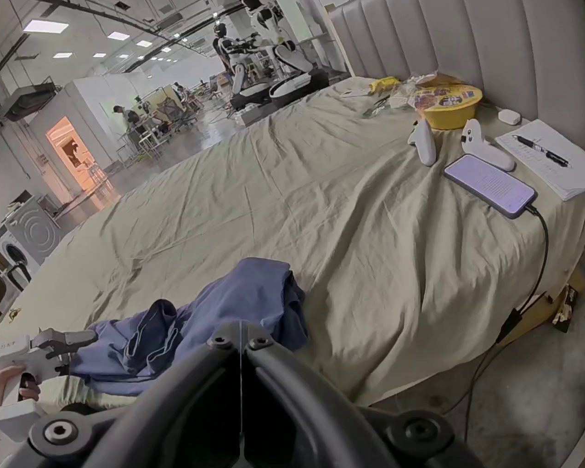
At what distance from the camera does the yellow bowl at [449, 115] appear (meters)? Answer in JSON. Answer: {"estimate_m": 0.47}
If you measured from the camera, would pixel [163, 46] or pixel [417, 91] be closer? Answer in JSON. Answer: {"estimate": "pixel [417, 91]"}
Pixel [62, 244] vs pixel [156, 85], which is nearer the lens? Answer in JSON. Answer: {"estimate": "pixel [62, 244]"}
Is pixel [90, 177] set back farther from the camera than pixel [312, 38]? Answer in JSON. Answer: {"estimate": true}
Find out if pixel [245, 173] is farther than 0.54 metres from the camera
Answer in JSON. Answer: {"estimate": true}
